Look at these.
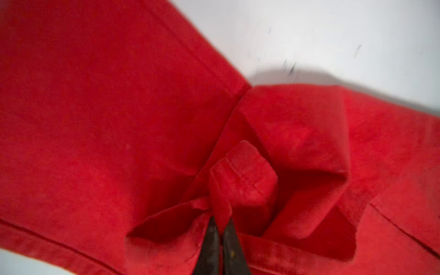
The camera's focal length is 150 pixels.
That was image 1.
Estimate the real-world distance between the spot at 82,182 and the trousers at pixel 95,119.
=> 41 millimeters
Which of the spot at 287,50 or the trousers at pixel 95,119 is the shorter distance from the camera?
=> The trousers at pixel 95,119
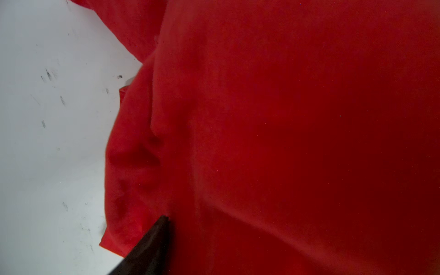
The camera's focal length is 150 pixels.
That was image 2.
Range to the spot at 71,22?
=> 199 millimeters
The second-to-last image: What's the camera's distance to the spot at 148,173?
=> 119 millimeters
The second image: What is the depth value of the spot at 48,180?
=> 207 millimeters
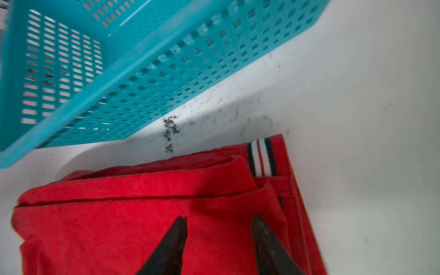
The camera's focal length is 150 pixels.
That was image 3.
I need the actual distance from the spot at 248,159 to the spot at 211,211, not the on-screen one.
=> 47 millimeters
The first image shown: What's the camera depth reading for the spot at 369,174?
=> 171 millimeters
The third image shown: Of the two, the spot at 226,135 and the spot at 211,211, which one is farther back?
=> The spot at 226,135
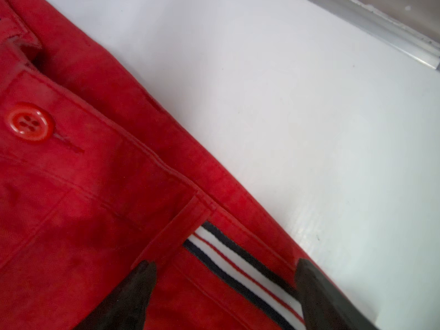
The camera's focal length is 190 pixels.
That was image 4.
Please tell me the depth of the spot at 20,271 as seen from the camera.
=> 93 millimeters
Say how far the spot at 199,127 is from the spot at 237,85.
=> 35 millimeters
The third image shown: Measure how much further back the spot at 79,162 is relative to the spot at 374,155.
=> 132 millimeters
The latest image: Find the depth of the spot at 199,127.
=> 118 millimeters
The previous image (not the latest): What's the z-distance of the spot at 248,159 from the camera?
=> 126 millimeters
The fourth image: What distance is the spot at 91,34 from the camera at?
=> 129 millimeters
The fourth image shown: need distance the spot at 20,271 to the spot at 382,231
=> 189 millimeters
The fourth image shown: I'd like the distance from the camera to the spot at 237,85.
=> 118 millimeters
